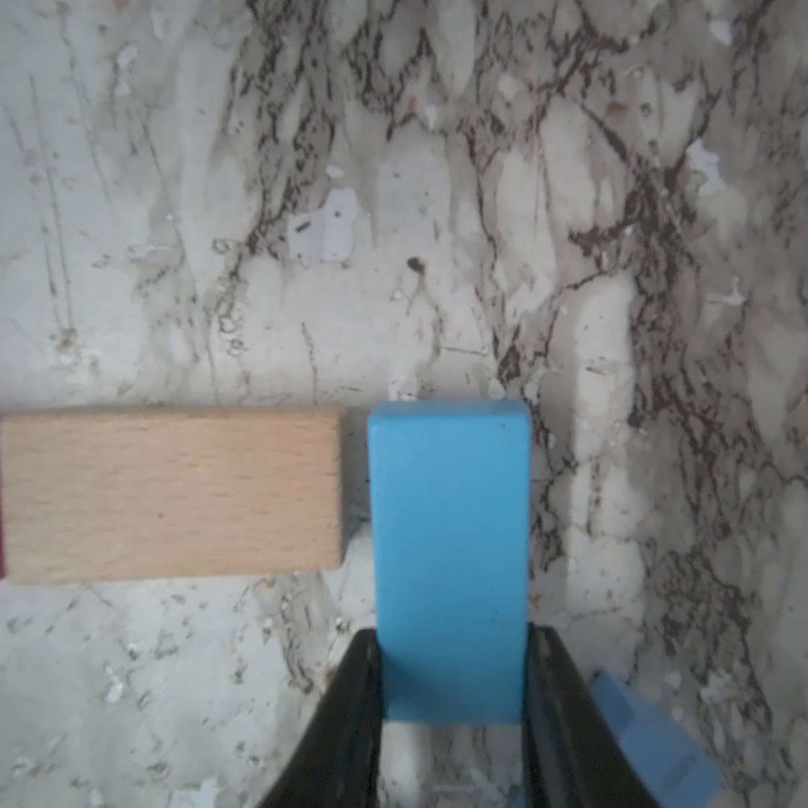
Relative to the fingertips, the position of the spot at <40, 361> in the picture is higher.
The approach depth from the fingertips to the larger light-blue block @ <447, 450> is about 0.7 cm.
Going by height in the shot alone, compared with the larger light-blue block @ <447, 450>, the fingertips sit lower.
